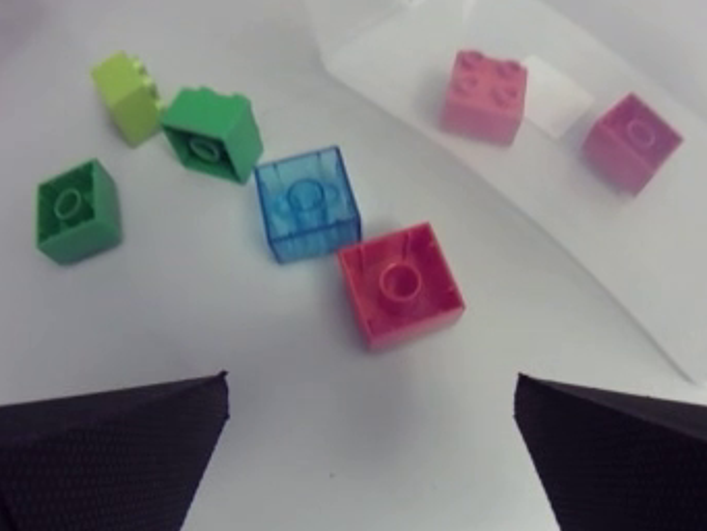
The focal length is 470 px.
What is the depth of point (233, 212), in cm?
18.0
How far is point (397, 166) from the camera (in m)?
0.189
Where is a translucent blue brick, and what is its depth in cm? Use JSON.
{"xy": [309, 210], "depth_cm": 15.8}
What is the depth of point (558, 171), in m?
0.189
